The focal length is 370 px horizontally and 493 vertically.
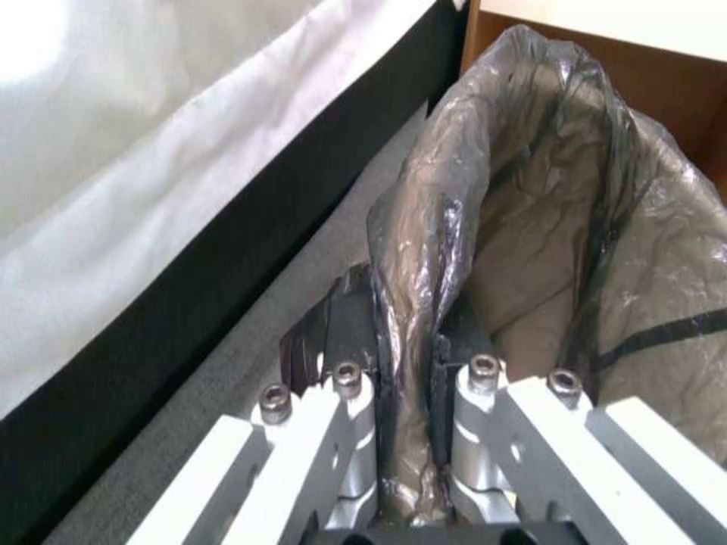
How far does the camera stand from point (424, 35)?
14.52 inches

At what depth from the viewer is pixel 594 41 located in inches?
16.77

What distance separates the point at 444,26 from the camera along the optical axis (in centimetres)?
41.3

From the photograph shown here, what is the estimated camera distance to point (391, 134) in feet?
1.196

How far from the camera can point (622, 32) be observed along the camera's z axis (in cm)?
38.5

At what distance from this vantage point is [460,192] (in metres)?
0.118

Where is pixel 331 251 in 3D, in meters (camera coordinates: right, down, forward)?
(-0.024, -0.014, 0.293)

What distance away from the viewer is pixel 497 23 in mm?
464

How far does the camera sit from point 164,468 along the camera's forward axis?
197mm

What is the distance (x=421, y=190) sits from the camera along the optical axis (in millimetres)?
117
